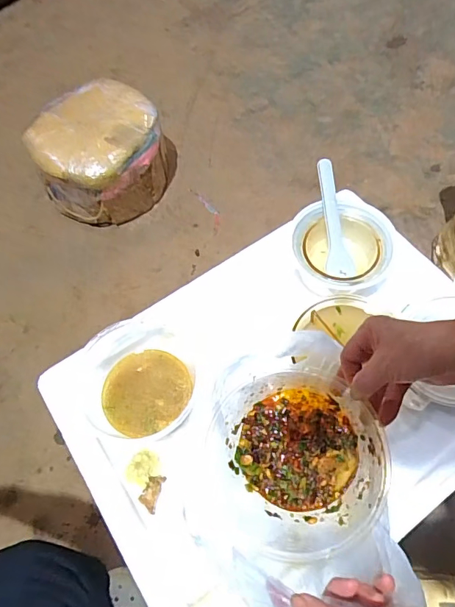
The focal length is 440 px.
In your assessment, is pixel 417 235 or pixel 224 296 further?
pixel 417 235

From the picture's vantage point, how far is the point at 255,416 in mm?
477

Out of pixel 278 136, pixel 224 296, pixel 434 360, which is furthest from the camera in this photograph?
pixel 278 136

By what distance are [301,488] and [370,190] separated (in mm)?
1151

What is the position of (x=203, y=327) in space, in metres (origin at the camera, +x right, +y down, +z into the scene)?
(-0.037, 0.037, 0.685)

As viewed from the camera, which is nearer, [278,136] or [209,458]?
[209,458]

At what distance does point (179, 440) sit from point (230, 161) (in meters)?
1.049

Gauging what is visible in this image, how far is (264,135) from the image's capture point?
58.88 inches

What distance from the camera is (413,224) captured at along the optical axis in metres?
1.287

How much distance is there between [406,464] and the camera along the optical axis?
1.984ft

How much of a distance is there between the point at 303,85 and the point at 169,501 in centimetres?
154.3

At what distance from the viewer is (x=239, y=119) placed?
1517 millimetres

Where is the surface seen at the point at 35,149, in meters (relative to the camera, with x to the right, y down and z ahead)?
(-0.490, -0.392, 1.134)

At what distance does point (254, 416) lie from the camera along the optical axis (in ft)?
1.566

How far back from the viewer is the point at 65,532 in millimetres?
955

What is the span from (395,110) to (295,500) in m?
1.514

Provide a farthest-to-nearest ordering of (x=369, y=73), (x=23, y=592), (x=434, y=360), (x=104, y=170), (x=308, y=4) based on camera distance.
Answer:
(x=308, y=4)
(x=369, y=73)
(x=104, y=170)
(x=23, y=592)
(x=434, y=360)

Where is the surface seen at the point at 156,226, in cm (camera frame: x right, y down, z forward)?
(-21.0, -22.8, 131.4)

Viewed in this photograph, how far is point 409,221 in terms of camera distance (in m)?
1.294

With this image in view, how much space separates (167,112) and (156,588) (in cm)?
143.7

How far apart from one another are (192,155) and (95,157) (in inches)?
15.49

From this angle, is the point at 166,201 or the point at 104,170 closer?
the point at 104,170

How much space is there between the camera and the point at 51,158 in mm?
1127
